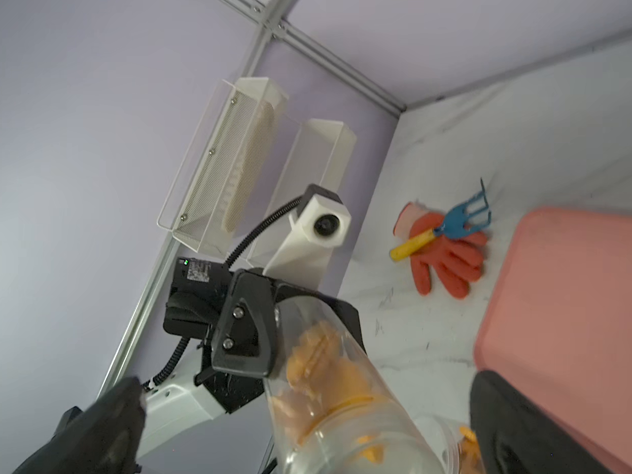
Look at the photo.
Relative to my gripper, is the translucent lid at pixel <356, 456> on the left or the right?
Right

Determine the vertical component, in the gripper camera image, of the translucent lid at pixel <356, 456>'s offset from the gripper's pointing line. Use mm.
50 mm down

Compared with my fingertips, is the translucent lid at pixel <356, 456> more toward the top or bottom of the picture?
Bottom

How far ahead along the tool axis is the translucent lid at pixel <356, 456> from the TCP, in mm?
11 mm

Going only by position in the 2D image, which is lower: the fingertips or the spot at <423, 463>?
The spot at <423, 463>

